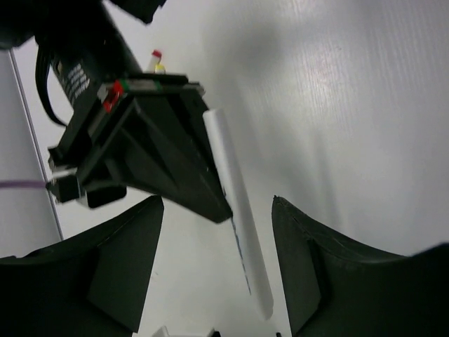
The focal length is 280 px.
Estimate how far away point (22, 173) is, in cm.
57.7
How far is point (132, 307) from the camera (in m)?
0.11
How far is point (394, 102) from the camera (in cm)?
27.1
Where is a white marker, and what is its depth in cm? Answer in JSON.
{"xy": [223, 152], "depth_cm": 14.7}
